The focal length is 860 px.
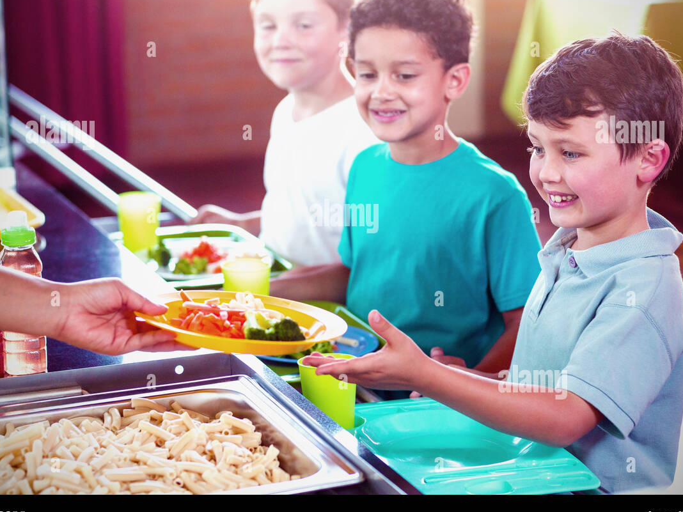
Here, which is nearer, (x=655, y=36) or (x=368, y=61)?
(x=368, y=61)

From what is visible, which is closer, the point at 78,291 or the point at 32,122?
the point at 78,291

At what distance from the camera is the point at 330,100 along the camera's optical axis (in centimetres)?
235

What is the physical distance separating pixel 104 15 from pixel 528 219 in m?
4.01

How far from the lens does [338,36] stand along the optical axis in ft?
7.75

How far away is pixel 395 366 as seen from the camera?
1.02m

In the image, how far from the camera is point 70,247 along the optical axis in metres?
1.97

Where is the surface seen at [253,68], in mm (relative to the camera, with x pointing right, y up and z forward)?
(-586, 1252, 5710)

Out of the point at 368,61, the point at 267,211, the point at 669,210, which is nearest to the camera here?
the point at 368,61

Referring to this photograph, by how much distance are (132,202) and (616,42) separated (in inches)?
49.3

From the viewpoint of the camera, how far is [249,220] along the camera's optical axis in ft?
8.06

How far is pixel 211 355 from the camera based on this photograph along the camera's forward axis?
1281 mm

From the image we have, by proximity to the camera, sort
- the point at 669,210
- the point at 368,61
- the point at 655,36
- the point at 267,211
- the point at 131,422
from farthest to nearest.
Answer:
1. the point at 669,210
2. the point at 655,36
3. the point at 267,211
4. the point at 368,61
5. the point at 131,422

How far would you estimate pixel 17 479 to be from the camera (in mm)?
957

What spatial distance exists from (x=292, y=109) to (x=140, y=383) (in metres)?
1.33

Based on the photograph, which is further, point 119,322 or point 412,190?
point 412,190

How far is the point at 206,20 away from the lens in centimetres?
554

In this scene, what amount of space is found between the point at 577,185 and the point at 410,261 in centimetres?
68

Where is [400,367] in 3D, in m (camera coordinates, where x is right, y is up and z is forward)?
(0.07, -0.13, 1.02)

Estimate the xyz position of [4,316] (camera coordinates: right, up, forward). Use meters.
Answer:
(-0.44, -0.08, 1.11)

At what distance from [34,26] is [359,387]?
13.9 feet

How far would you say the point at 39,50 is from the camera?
4929mm

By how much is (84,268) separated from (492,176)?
0.86m
